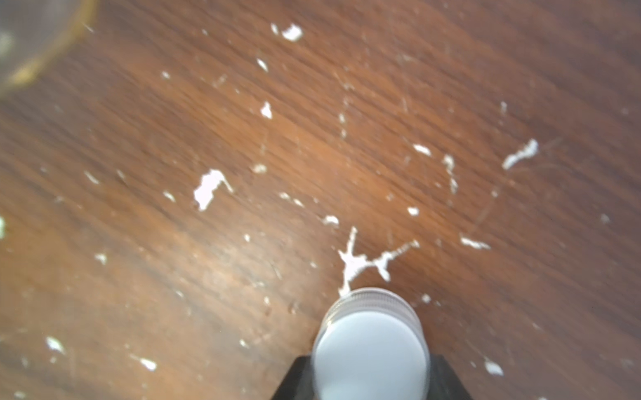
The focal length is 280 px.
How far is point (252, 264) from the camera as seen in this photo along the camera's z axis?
0.10 meters

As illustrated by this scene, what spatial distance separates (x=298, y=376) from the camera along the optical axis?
79 millimetres

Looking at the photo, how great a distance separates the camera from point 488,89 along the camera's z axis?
8.8cm

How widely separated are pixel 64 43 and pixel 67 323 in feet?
0.30

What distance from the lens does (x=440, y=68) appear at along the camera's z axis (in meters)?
0.09

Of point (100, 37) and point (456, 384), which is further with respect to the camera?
point (100, 37)

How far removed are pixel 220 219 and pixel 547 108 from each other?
0.387 ft

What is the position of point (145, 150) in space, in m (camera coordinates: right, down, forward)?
(-0.059, -0.015, 0.105)

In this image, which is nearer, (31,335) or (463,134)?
(463,134)

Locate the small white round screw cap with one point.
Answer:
[370,363]

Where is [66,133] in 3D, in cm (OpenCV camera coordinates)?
(-8.5, -2.1, 10.9)

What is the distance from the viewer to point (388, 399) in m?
0.08

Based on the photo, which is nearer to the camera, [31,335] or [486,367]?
[486,367]

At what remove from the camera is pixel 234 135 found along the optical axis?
0.331 ft

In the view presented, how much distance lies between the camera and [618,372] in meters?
0.08

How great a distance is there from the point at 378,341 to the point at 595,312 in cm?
8.1

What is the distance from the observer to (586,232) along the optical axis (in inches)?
3.33

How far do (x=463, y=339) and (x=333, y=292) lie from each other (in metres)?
0.05
